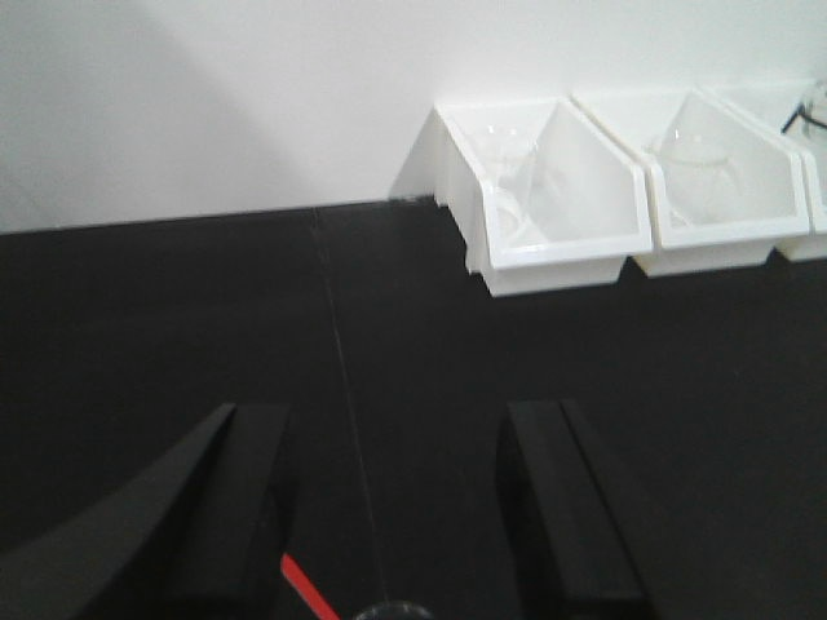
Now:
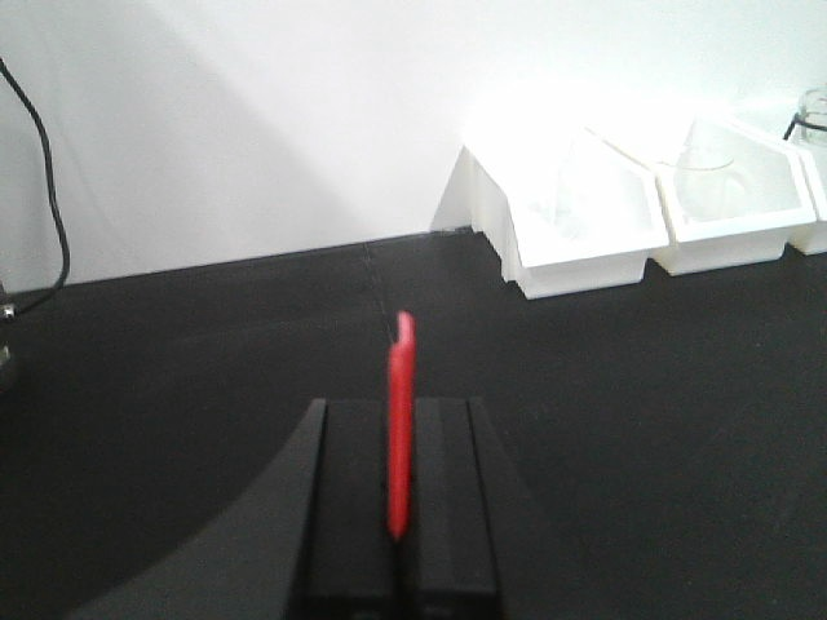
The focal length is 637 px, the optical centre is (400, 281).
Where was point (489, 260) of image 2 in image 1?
[452, 243]
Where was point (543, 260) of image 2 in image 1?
[514, 261]
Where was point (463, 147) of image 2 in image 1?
[432, 110]
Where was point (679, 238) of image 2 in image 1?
[663, 242]
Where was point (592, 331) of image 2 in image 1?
[560, 343]
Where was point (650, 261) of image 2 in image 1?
[629, 260]
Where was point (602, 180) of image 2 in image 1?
[584, 163]
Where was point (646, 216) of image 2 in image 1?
[631, 215]
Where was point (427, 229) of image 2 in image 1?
[385, 196]
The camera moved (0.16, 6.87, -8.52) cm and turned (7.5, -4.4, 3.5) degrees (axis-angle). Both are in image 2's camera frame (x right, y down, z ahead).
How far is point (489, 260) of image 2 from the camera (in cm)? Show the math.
Same point in image 1: (452, 243)
Lens distortion: small
Corrected for the turn = (452, 243) rotated by (-7.5, 4.4, -3.5) degrees = (502, 322)
Disparity in y = 322 - 260 = 62 px
Pixels from centre = 322 - 281 = 41 px
Depth = (focal length * move down - pixels from centre * move ahead) / disparity = (637 * 6.87 - 41 * (-8.52)) / 62 = (4376.19 - (-349.32)) / 62 = 4725.51 / 62 = 76.2 cm
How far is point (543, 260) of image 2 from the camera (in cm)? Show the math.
Same point in image 1: (514, 261)
Lens distortion: small
Corrected for the turn = (514, 261) rotated by (-7.5, 4.4, -3.5) degrees = (567, 336)
Disparity in y = 336 - 260 = 76 px
Pixels from centre = 336 - 281 = 55 px
Depth = (focal length * move down - pixels from centre * move ahead) / disparity = (637 * 6.87 - 55 * (-8.52)) / 76 = (4376.19 - (-468.6)) / 76 = 4844.79 / 76 = 63.7 cm
